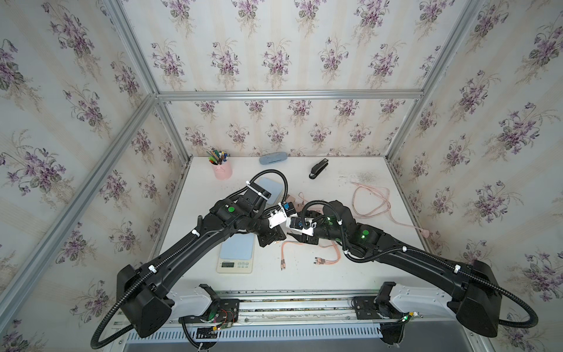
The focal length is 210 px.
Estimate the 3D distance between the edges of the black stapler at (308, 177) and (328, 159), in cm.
14.9
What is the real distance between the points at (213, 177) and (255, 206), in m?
0.614
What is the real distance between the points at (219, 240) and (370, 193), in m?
0.815
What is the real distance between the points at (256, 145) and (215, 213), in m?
0.749
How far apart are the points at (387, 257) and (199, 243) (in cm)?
43.2
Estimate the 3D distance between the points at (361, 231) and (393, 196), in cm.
59.6
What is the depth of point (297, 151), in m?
1.240
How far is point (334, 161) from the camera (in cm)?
121.7
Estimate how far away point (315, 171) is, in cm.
110.0
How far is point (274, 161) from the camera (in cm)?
117.0
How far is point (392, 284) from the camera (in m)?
0.660
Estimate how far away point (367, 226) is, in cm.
57.3
